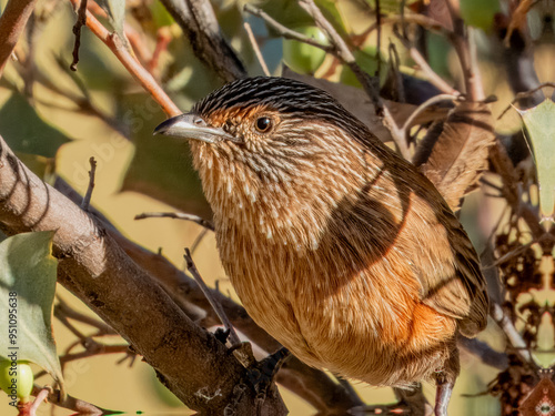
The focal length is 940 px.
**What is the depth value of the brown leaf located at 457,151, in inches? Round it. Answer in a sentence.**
Its depth is about 9 in.

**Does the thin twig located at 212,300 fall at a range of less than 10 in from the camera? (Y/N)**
Y

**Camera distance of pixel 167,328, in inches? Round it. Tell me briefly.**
7 in from the camera.

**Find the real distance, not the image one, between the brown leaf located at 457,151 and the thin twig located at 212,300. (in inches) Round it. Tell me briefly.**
~3 in

